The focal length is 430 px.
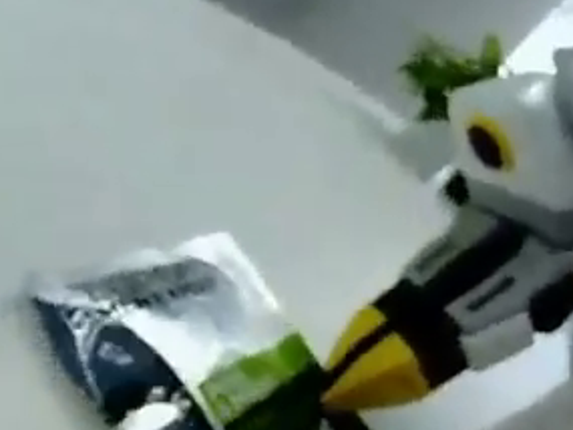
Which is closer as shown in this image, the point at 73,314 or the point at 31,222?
the point at 73,314

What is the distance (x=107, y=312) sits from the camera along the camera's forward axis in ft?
0.449

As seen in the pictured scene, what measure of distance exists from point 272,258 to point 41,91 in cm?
17.9

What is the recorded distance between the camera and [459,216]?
22.2 centimetres

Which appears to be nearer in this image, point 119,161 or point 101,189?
point 101,189

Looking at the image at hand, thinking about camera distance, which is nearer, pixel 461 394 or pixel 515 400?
pixel 461 394

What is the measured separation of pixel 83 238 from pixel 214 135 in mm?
182

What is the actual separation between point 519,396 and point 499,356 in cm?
32.6

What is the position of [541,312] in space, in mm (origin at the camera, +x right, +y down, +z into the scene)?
(110, 35, 155)

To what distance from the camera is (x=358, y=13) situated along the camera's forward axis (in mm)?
2492

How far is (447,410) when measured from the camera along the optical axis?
26.1 centimetres

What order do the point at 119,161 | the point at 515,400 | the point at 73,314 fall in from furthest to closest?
the point at 515,400
the point at 119,161
the point at 73,314

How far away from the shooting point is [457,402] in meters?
0.278

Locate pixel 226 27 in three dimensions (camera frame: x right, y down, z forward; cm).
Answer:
(-10.6, -38.2, 79.4)

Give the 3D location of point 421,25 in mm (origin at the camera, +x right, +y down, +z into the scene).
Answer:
(819, -1156, 2292)

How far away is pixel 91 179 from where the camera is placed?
0.197 metres

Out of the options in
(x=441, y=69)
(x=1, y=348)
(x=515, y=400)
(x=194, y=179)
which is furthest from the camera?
(x=441, y=69)

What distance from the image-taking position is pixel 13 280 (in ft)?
0.420

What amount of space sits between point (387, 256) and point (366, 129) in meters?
0.514

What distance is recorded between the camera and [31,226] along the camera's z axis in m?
0.151

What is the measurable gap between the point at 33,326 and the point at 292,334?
0.368 ft

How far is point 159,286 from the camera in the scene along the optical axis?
15.9cm

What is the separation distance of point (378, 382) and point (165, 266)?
10.0 centimetres
